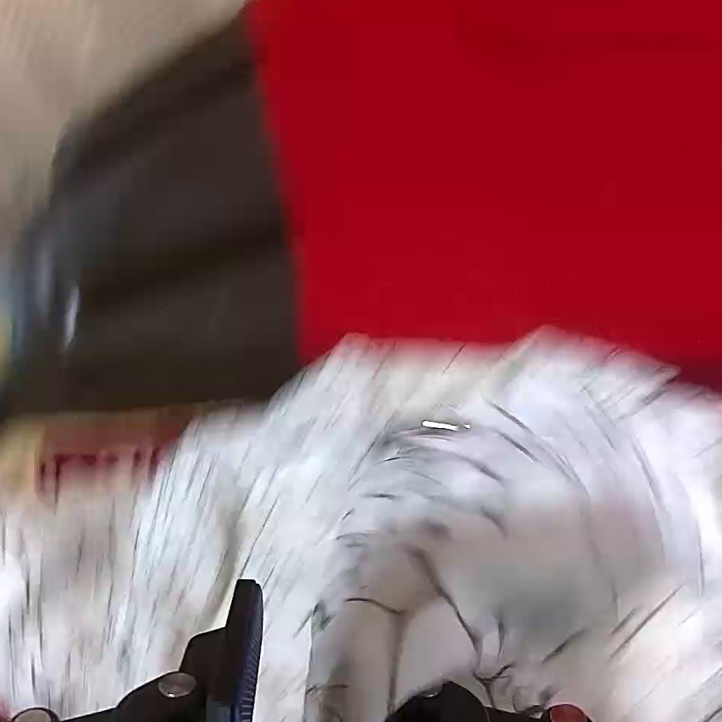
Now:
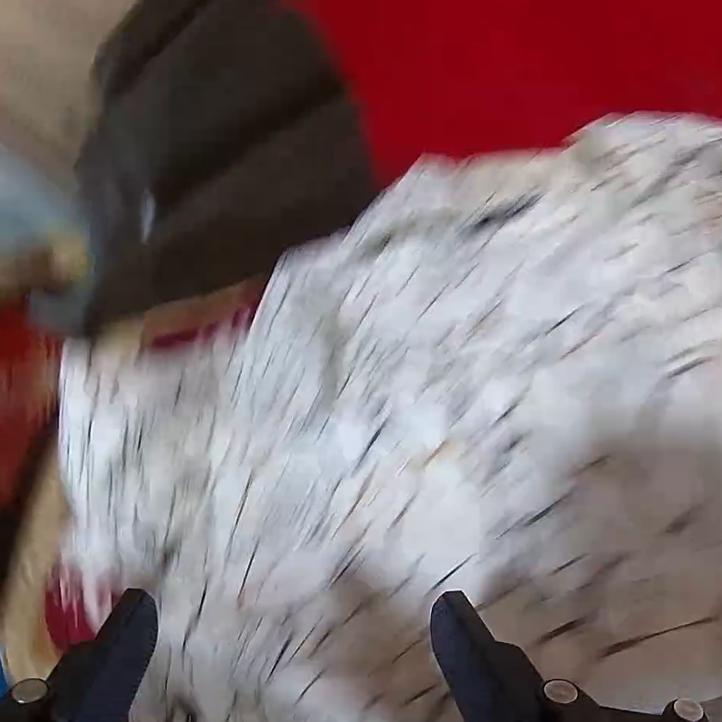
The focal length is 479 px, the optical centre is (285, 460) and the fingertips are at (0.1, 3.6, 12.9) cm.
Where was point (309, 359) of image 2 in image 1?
[207, 553]
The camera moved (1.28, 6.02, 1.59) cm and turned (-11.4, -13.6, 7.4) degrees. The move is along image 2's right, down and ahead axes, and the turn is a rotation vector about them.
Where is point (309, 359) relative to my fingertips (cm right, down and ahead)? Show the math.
In image 1: (207, 553)
Lens distortion: small
With the camera's turn undone = (207, 553) rotated by (11.4, 13.6, -7.4) degrees = (328, 458)
Disparity in y = 458 - 359 = 99 px
Pixels from centre = 458 - 460 = -2 px
Depth = (focal length * move down - pixels from centre * move ahead) / disparity = (479 * 6.02 - (-2) * 1.59) / 99 = (2883.58 - (-3.18)) / 99 = 2886.76 / 99 = 29.2 cm
Right of the camera = (x - centre x) * depth / focal length = (309 - 285) * 29.2 / 479 = 1.5 cm
Down from the camera = (y - centre y) * depth / focal length = (359 - 460) * 29.2 / 479 = -6.2 cm
Offset = (right, down, depth) - fingertips = (1.5, -6.2, 29.2) - (0.1, 3.6, 12.9) = (1.4, -9.8, 16.3) cm
Between the fingers? no
